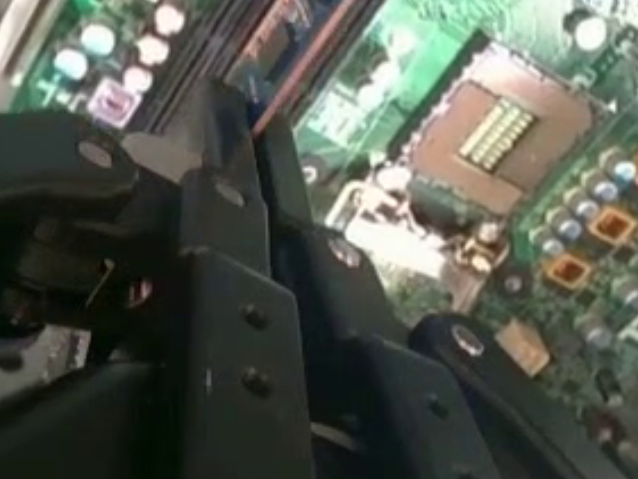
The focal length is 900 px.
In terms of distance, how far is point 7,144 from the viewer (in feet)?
0.324

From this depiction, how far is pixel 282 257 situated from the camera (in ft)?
0.410

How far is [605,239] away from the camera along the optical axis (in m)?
0.267

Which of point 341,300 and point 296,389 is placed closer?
point 296,389

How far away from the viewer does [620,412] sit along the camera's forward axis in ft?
1.032

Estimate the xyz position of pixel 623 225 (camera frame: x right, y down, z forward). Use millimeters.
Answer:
(85, -4, 267)

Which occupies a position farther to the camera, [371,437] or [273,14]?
[273,14]

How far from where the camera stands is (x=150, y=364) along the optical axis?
0.299 ft

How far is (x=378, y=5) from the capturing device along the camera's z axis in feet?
0.722

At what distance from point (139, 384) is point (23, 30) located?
0.169 metres

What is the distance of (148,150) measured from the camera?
12.7cm

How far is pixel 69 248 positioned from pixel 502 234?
18.3cm

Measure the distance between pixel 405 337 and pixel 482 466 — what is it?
29 mm

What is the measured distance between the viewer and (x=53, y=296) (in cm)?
10.7

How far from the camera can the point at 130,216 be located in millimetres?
110

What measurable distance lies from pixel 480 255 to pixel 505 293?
0.81 inches

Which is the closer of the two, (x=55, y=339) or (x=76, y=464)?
(x=76, y=464)

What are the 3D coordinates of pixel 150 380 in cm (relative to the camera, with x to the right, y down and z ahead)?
(-1.7, 1.4, 8.8)

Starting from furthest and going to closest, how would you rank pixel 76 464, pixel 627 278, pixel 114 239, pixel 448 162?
pixel 627 278
pixel 448 162
pixel 114 239
pixel 76 464

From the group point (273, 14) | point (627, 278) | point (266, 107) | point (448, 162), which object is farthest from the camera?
point (627, 278)

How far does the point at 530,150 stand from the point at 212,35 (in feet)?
0.310

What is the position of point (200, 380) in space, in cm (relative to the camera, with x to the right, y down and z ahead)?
(-1.1, 1.2, 8.0)

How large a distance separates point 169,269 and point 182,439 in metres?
0.034
